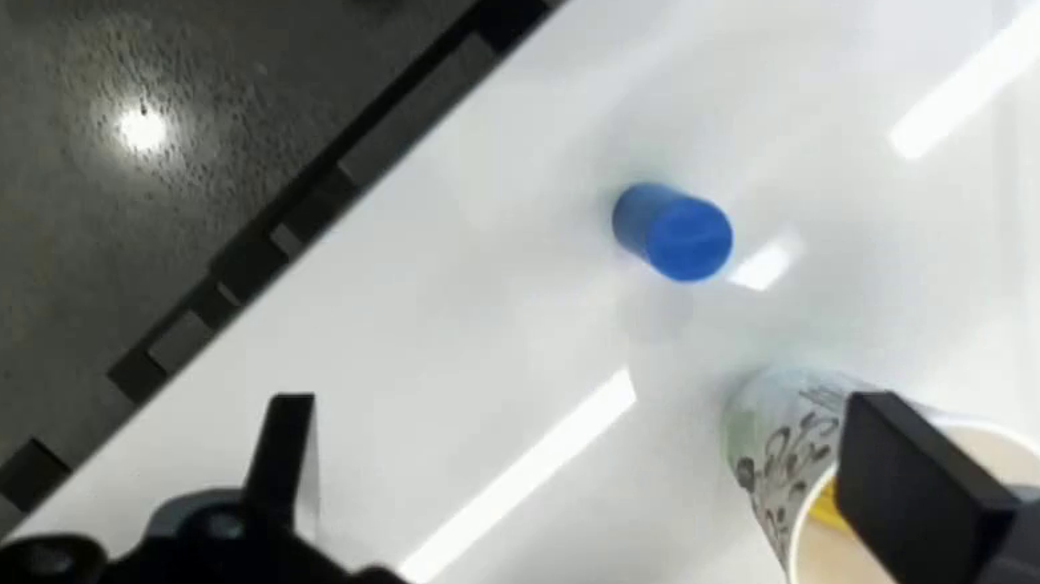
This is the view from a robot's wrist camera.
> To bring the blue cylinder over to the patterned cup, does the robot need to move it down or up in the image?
down
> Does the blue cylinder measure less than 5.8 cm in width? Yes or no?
yes
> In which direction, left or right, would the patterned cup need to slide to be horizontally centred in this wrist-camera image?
left
